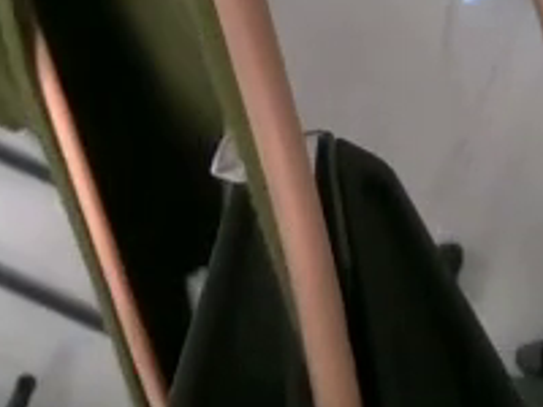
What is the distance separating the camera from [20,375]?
3.472ft

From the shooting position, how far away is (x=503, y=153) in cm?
117.0

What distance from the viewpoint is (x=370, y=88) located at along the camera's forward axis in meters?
1.17

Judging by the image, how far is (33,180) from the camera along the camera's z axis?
1113 millimetres

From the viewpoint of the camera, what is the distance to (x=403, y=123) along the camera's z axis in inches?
45.92

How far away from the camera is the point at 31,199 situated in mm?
1106

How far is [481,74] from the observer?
1192 mm

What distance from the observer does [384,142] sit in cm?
116.3
